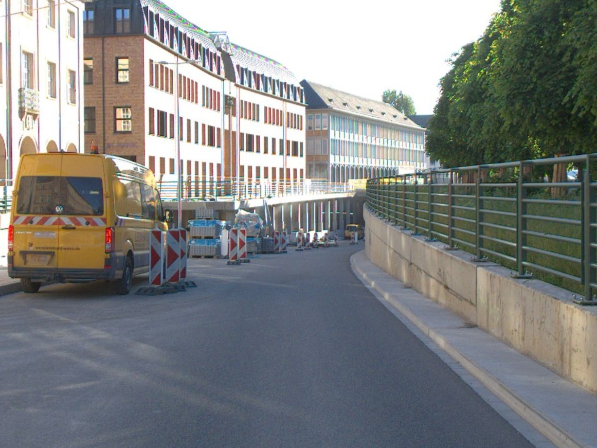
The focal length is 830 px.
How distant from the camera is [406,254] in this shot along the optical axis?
702 inches

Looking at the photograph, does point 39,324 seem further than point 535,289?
Yes

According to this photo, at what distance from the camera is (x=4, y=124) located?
42.6 meters

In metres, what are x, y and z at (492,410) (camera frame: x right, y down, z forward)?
(1.54, 1.41, 6.67)

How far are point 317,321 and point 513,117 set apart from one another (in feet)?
58.9

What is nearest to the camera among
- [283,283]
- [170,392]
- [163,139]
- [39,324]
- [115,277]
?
[170,392]

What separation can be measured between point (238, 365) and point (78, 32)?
48856 mm

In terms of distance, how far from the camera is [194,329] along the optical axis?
430 inches

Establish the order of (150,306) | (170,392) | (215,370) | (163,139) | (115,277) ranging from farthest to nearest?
(163,139), (115,277), (150,306), (215,370), (170,392)

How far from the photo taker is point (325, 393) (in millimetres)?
7031

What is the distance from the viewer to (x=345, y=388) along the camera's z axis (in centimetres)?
730

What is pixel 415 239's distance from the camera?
16.4 metres

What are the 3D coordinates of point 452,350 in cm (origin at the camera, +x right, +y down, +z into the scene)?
(172, 135, 937)

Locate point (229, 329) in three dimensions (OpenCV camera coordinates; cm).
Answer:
(-92, 133, 1098)

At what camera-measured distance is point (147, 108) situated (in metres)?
66.2

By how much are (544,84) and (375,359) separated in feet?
64.1

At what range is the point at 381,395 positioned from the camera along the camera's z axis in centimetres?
704

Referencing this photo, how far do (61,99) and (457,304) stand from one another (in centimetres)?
4267

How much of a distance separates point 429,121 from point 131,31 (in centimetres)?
2601

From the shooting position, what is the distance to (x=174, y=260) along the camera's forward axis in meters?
17.0

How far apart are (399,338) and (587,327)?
11.9ft

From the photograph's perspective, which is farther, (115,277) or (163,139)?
(163,139)

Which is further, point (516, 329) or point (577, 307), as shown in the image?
point (516, 329)
